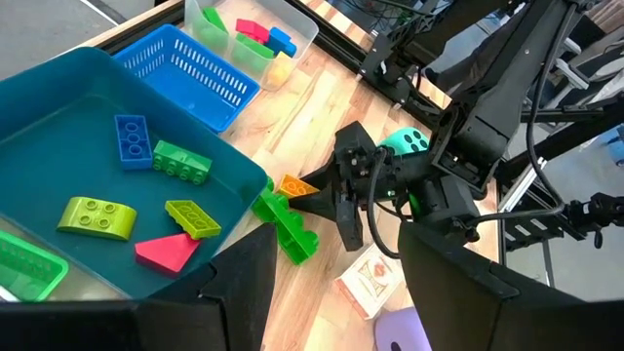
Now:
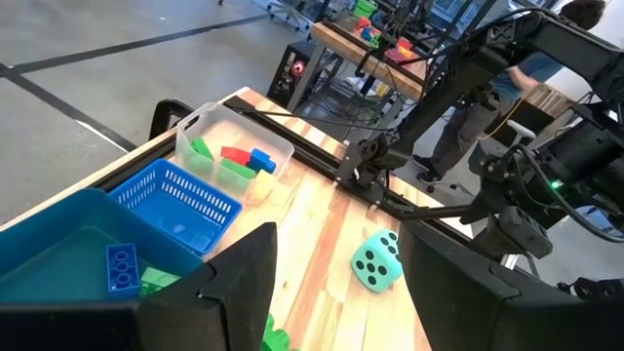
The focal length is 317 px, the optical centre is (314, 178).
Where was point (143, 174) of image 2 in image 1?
[150, 40]
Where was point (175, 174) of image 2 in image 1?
[185, 44]
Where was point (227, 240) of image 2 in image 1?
[243, 122]
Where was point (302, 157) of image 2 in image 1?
[325, 44]
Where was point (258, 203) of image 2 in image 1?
[276, 88]
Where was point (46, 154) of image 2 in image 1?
[45, 31]
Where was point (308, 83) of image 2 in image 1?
out of view
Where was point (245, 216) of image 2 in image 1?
[261, 101]
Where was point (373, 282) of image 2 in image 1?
hidden
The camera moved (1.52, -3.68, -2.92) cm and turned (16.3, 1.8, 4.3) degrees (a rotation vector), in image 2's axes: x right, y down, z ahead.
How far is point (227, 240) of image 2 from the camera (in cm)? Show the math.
Match in image 1: (243, 122)
Lens distortion: small
Without the rotation = (243, 122) rotated by (-16.3, -1.8, -4.3) degrees = (232, 219)
Shift in y = 219 - 240 = -21 px
Pixels from centre = 219 - 178 = 41 px
Depth = (focal length * move down - pixels from centre * move ahead) / shift = (317 * (-3.68) - 41 * (-2.92)) / (-21) = (-1166.56 - (-119.72)) / (-21) = -1046.84 / (-21) = 49.8 cm
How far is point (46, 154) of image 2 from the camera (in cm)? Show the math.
Match in image 1: (45, 31)
Lens distortion: small
Without the rotation = (45, 31) rotated by (-16.3, -1.8, -4.3) degrees = (42, 147)
Shift in y = 147 - 154 = -7 px, too small to triangulate
Estimated depth ≈ 141.5 cm
